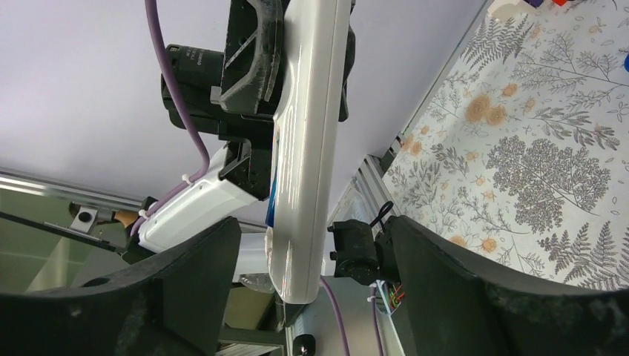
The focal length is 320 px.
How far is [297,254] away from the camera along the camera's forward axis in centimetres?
12.9

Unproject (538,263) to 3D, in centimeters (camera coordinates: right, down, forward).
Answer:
(24.9, 9.2, 35.8)

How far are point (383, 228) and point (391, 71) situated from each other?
0.326m

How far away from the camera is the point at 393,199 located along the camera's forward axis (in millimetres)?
642

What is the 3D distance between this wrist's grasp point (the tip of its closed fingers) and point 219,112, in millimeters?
181

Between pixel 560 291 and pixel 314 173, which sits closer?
pixel 560 291

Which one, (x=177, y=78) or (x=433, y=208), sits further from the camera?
(x=433, y=208)

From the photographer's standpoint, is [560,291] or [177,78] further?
[177,78]

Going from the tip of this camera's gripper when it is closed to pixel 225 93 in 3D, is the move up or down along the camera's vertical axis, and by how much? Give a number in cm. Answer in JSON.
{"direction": "up", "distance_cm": 6.4}

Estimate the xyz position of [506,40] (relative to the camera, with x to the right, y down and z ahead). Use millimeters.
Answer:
(286, -214, 481)

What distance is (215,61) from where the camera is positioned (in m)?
0.269

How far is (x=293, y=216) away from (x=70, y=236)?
0.706 m

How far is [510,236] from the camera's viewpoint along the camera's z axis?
0.395 m

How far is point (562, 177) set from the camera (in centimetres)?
35.7

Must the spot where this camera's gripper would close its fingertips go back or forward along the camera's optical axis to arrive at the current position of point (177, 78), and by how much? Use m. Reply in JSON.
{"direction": "forward", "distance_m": 0.117}

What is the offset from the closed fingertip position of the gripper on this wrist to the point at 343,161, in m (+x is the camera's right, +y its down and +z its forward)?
(0.065, -0.068, 0.642)

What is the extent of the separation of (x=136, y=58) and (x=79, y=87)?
0.128 meters

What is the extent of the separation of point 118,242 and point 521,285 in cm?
73.7

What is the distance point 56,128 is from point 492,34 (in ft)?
2.713

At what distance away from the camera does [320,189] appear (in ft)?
0.404

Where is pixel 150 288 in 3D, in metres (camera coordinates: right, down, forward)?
(-0.038, 0.024, 0.072)

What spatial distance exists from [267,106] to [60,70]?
616 millimetres

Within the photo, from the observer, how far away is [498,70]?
480mm

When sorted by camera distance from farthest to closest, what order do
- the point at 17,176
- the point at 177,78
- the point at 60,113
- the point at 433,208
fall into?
the point at 17,176, the point at 60,113, the point at 433,208, the point at 177,78

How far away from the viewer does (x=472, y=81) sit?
1.720 ft

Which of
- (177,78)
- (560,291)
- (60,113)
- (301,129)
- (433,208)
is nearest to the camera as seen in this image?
(560,291)

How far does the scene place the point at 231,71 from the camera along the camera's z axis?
0.179 m
